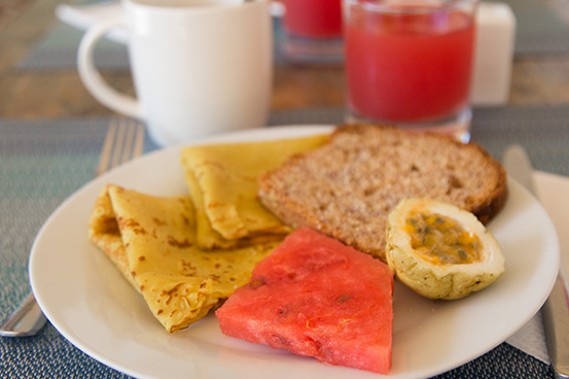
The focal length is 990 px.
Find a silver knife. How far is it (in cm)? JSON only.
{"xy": [557, 302], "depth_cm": 42.3}
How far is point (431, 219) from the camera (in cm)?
43.0
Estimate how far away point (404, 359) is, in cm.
38.1
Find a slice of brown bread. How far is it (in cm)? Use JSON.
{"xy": [380, 182], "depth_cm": 48.6}
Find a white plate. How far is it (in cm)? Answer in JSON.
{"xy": [251, 365], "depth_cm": 38.1}
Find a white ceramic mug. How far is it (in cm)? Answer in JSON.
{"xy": [190, 57], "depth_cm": 54.5}
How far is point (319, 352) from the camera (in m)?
0.382
